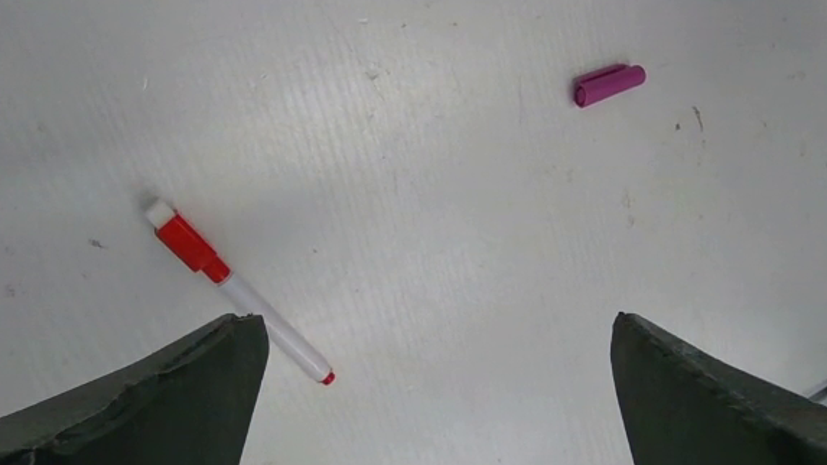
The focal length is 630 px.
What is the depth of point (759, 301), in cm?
42.3
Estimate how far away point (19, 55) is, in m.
0.23
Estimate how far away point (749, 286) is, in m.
0.41
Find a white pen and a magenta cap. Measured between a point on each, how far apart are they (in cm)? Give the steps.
White pen: pixel (178, 236), depth: about 25.1 cm
Magenta cap: pixel (617, 77), depth: about 32.5 cm
Difference in the image plane: about 21.4 cm
Depth difference = 32.5 - 25.1 = 7.4 cm
Total distance = sqrt(difference in the image plane^2 + depth difference^2) = sqrt(21.4^2 + 7.4^2) = 22.6 cm
